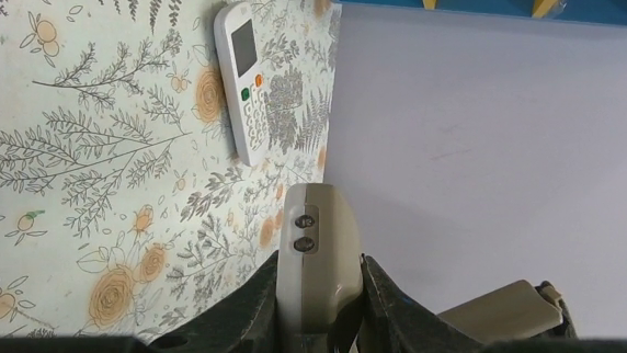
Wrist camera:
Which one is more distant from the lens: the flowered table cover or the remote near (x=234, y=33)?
The remote.
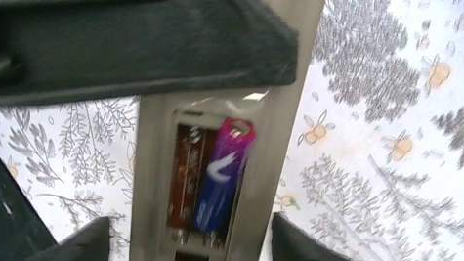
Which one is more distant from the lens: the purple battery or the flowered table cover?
The flowered table cover.
